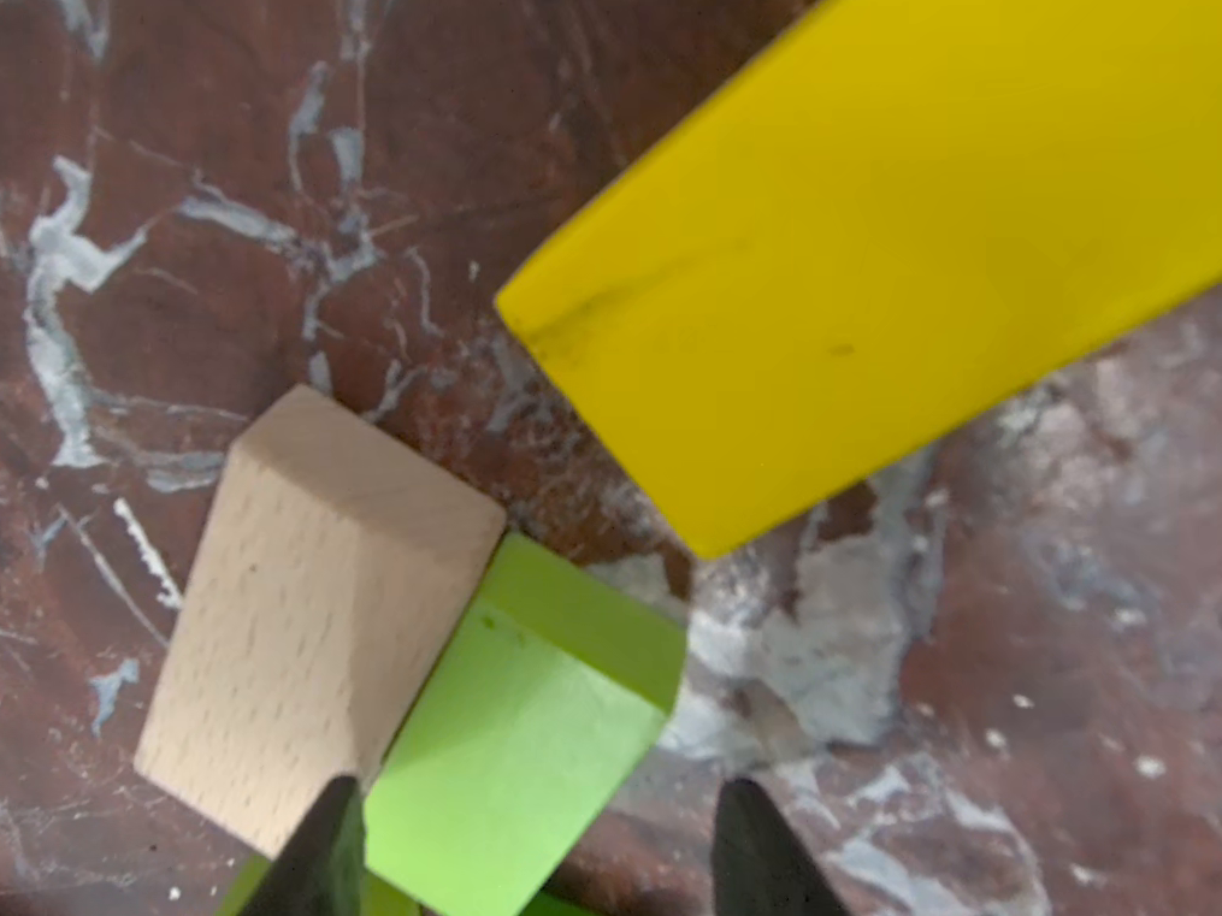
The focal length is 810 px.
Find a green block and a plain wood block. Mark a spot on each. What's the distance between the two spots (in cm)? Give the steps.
Green block: pixel (533, 726), depth ≈ 9.0 cm
Plain wood block: pixel (349, 541), depth ≈ 8.5 cm
Difference in the image plane ≈ 2.8 cm
Depth difference = 9.0 - 8.5 = 0.5 cm
Distance = sqrt(difference in the image plane^2 + depth difference^2) = sqrt(2.8^2 + 0.5^2) = 2.8 cm
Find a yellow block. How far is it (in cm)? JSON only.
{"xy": [1176, 34], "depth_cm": 5.0}
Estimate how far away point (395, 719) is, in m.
0.095
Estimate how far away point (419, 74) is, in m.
0.079
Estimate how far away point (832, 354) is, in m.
0.063
